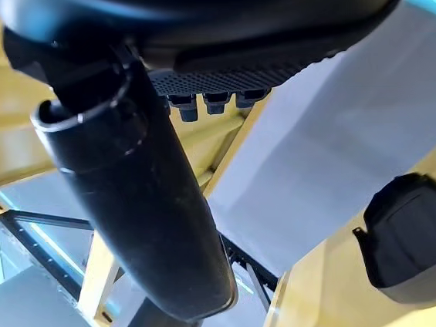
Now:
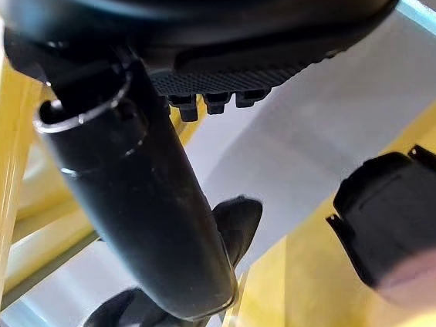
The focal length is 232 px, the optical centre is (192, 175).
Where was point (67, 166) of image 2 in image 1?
on the gripper
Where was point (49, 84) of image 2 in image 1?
on the gripper
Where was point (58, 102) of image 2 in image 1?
on the gripper
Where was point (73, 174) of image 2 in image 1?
on the gripper
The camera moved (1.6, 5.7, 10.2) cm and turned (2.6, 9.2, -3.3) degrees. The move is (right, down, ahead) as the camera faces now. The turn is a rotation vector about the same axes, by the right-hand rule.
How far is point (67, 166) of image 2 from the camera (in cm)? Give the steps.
Match in image 1: it moves with the camera, so can't triangulate
Estimated depth ≈ 5.5 cm
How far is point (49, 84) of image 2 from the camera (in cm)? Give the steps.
Match in image 1: it moves with the camera, so can't triangulate
Estimated depth ≈ 5.1 cm
